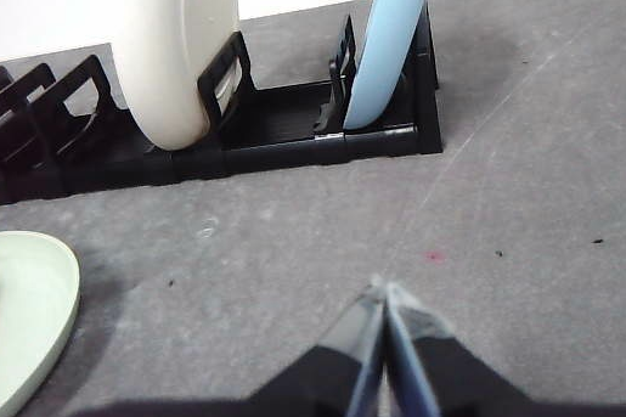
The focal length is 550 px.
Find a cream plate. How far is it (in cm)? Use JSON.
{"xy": [178, 13], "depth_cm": 34.7}
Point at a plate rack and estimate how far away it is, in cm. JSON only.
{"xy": [292, 123], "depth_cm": 45.9}
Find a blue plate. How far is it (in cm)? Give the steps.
Location: (401, 9)
Edge pixels: (370, 8), (417, 21)
Apparent span = √((417 − 370)² + (21 − 8)²) = 49 px
Actual span ≈ 2.9 cm
Distance = focal length × actual span / apparent span = 550 × 2.9 / 49 = 32.6 cm
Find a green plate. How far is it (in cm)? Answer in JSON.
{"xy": [30, 306], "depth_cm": 33.0}
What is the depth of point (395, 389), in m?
0.110
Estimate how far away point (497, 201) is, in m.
0.338
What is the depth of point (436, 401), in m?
0.079
